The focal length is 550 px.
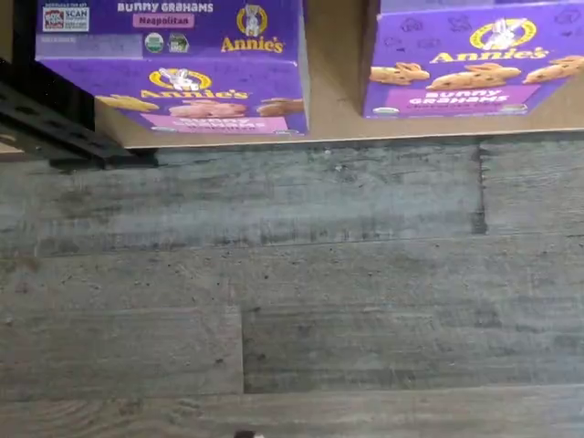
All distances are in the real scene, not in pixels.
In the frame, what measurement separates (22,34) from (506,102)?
0.38m

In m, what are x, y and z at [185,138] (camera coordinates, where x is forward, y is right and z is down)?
(0.481, -0.100, -0.079)

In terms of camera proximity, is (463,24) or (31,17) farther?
(31,17)

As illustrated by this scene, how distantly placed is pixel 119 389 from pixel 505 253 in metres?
0.40

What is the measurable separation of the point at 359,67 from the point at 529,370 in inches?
12.52

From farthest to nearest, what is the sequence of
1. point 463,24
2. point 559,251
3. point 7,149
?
point 559,251 > point 7,149 > point 463,24

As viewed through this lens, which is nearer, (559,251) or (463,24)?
(463,24)

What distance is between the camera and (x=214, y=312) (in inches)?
21.38

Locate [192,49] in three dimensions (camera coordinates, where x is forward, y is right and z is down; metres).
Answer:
(0.281, -0.054, -0.091)

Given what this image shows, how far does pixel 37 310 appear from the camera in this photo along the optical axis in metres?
0.56

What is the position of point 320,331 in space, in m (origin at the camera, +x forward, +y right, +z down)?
(0.534, 0.020, 0.100)

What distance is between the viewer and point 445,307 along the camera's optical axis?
52.7cm

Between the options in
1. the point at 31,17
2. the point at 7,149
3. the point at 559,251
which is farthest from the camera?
the point at 559,251

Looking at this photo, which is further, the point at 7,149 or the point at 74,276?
the point at 74,276

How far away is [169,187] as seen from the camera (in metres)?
0.56

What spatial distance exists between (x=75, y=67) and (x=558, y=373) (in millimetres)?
475

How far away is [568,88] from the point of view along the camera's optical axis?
1.540ft

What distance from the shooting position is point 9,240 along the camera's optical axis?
1.851 ft

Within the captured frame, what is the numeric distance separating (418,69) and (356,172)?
19.9 cm

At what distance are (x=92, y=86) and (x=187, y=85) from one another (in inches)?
2.35

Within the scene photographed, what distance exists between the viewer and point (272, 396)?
0.53 meters

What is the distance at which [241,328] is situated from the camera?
540mm

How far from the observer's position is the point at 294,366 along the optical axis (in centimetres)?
53.3
